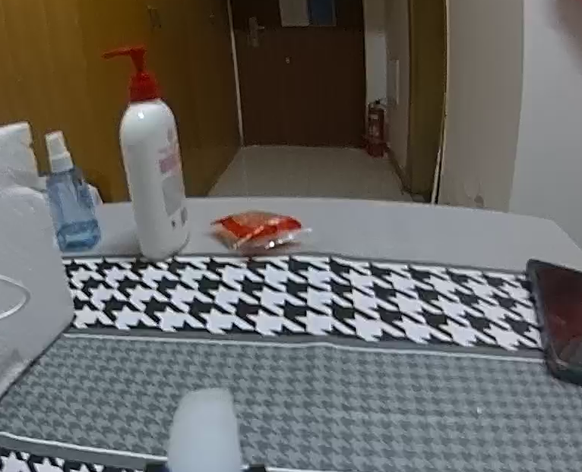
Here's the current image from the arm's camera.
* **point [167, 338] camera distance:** 31.5 centimetres
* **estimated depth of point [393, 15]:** 304.4 centimetres
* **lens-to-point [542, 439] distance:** 23.0 centimetres
